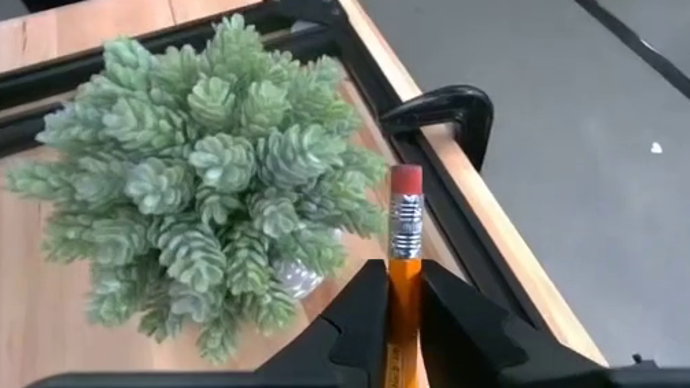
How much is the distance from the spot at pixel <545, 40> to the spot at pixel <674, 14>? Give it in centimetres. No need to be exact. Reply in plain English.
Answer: The spot at pixel <545, 40> and the spot at pixel <674, 14> are 54 cm apart.
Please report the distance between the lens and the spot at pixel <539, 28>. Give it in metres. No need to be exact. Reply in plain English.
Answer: Measured from the camera, the spot at pixel <539, 28> is 1.63 m away.
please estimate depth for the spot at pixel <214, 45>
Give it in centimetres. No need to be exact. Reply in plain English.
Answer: Measured from the camera, the spot at pixel <214, 45> is 18 cm away.
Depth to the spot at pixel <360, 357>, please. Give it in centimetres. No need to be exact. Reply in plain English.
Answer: The spot at pixel <360, 357> has a depth from the camera of 6 cm.
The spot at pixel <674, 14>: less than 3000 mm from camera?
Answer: yes
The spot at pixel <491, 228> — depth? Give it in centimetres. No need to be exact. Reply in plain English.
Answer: From where the picture was taken, the spot at pixel <491, 228> is about 27 cm away.
